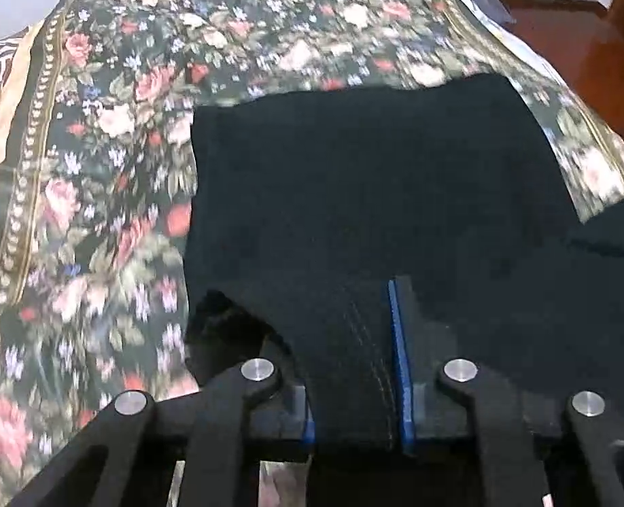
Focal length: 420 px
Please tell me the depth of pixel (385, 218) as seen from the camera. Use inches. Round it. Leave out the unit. 11
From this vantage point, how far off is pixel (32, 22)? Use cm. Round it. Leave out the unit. 111
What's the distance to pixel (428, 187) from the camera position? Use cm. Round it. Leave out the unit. 31
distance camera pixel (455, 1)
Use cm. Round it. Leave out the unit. 61
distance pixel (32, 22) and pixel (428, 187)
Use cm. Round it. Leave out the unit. 159
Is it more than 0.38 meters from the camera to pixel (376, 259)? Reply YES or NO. NO
